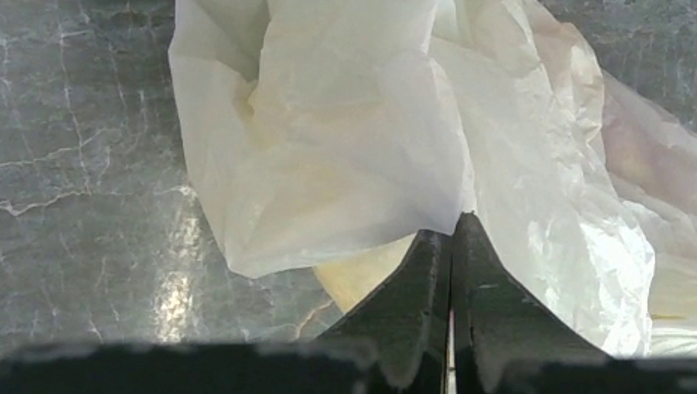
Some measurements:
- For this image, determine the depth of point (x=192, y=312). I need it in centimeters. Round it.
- around 33 centimeters
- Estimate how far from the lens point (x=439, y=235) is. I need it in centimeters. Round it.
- around 13 centimeters
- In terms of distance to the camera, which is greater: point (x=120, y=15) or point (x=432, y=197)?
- point (x=120, y=15)
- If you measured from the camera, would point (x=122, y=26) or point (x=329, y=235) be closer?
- point (x=329, y=235)
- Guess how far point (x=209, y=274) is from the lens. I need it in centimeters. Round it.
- around 32 centimeters
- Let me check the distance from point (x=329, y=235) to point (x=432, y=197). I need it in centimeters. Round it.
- around 3 centimeters
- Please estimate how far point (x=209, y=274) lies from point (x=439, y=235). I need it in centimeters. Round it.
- around 21 centimeters
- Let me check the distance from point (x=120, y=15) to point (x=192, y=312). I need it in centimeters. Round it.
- around 14 centimeters
